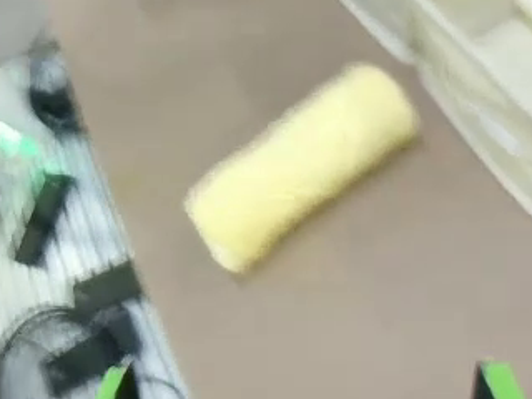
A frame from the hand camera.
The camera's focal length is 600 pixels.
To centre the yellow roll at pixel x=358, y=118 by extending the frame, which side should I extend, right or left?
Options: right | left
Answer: right
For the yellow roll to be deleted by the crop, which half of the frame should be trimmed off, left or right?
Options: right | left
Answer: right
